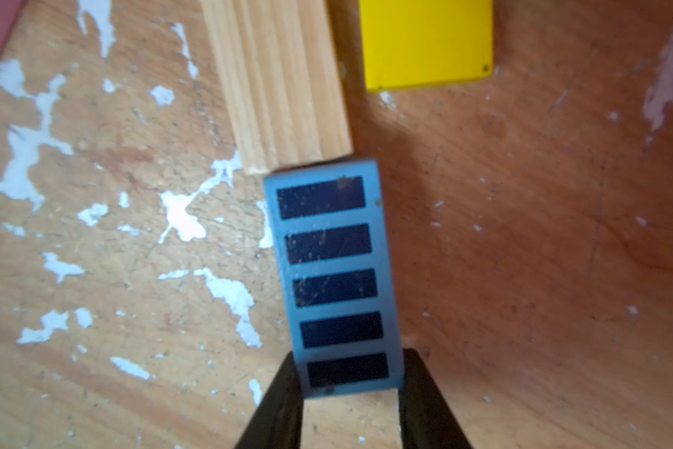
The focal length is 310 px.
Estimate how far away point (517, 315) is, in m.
0.101
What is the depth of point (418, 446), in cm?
7.2
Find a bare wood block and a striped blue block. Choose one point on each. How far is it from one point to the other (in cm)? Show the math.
Bare wood block: pixel (274, 44), depth ≈ 7.8 cm
Striped blue block: pixel (331, 274), depth ≈ 8.4 cm
Difference across the image ≈ 5.7 cm
Depth difference = 8.4 - 7.8 = 0.6 cm
Distance = sqrt(difference across the image^2 + depth difference^2) = sqrt(5.7^2 + 0.6^2) = 5.7 cm
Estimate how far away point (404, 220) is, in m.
0.097
